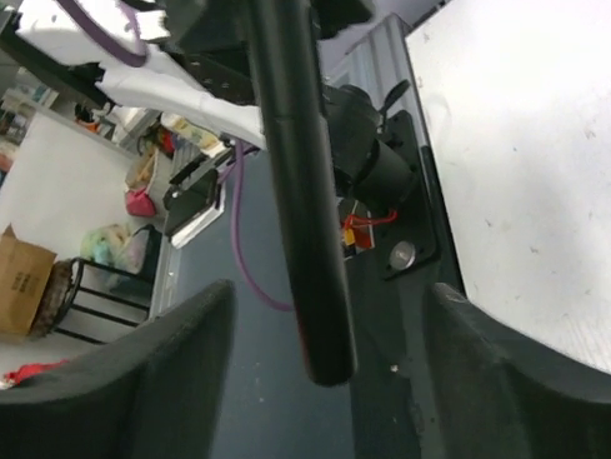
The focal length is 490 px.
Prompt: Of point (45, 35) and point (136, 387), which one is farther from the camera?
Response: point (45, 35)

Prompt: Estimate the camera's range to point (462, 223). I need it in cm. Digits only.
Response: 44.2

Prompt: I'd like to know which is nearer the camera: point (504, 384) or point (14, 194).
Response: point (504, 384)

Prompt: distance camera point (340, 260)
I need it in cm. Digits only.
Response: 11.0

